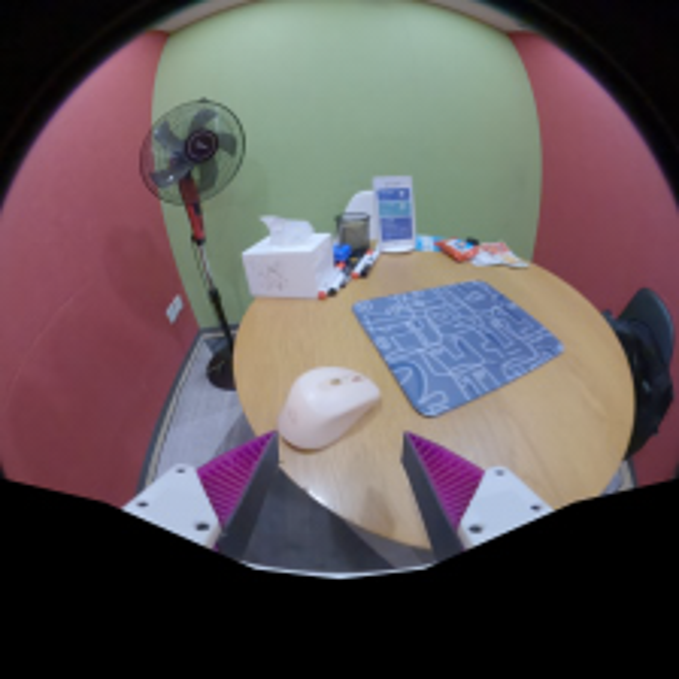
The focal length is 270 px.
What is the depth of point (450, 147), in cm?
107.9
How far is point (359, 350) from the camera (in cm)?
35.8
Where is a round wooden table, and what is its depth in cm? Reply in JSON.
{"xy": [516, 386], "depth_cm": 27.6}
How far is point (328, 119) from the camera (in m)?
0.977
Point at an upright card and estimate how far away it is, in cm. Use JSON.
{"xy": [395, 207], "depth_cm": 58.5}
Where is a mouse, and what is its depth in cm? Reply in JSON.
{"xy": [328, 407], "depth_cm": 24.1}
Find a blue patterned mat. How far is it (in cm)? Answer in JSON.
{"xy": [456, 334], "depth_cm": 36.3}
